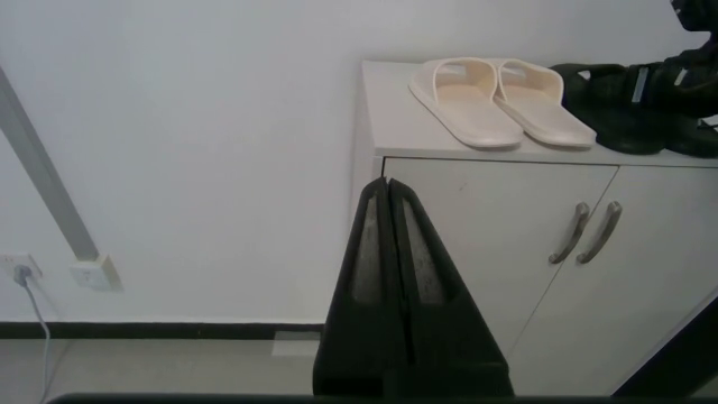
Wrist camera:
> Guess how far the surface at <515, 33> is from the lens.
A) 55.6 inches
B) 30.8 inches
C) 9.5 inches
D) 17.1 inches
D) 17.1 inches
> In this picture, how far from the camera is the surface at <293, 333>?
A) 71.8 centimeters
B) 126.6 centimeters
A) 71.8 centimeters
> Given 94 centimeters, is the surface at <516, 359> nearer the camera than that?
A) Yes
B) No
A) Yes
